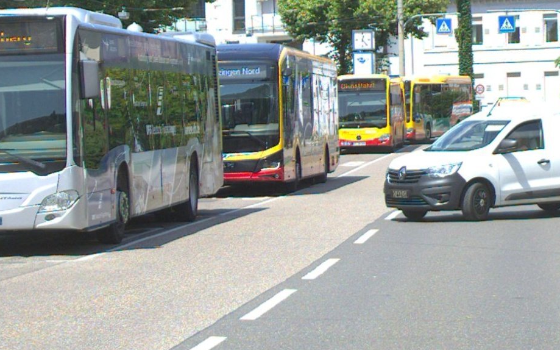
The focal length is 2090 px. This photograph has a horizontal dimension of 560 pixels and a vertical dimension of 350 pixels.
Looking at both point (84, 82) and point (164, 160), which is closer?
point (84, 82)

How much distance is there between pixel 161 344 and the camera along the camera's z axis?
14.3 meters

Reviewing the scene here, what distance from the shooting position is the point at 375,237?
27.5 metres

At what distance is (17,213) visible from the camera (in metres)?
25.1

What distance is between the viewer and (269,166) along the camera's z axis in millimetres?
44426

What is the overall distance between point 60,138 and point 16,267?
2725mm

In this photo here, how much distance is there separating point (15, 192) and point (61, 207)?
0.57 m

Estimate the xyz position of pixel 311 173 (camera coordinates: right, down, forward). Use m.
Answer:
(0.69, -0.03, 46.42)

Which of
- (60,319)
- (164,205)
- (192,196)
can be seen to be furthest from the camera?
(192,196)

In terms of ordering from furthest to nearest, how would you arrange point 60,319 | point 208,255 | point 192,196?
point 192,196 > point 208,255 > point 60,319

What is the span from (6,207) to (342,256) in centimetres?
419

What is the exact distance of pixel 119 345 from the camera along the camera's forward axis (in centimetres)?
1438

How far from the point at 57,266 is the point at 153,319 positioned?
21.6ft

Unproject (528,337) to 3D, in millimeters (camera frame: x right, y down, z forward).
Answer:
(1782, 1157, 14957)

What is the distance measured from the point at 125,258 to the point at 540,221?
9.21 metres

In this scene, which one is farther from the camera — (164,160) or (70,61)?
(164,160)

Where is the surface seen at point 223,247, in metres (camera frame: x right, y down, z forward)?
(-0.70, 0.89, 25.64)

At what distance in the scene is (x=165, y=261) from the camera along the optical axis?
76.5ft

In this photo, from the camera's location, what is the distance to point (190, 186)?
31.6 m

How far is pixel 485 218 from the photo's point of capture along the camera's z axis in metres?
31.6

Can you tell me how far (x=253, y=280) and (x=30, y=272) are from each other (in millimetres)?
2659

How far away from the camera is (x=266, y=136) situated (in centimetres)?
4438
